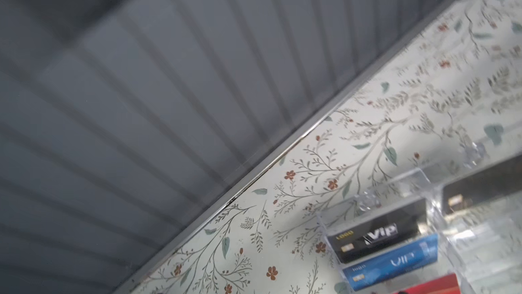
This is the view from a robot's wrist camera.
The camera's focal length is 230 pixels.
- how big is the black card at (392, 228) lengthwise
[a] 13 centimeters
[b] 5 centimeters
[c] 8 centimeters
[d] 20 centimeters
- c
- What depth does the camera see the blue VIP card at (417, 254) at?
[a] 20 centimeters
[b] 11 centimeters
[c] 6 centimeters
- a
